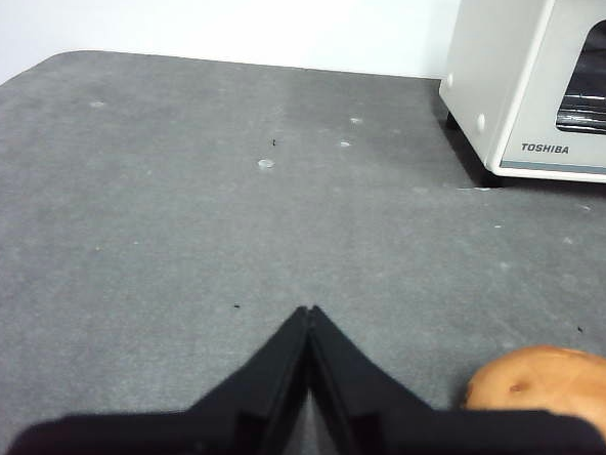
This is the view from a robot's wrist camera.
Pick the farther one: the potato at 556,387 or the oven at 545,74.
the oven

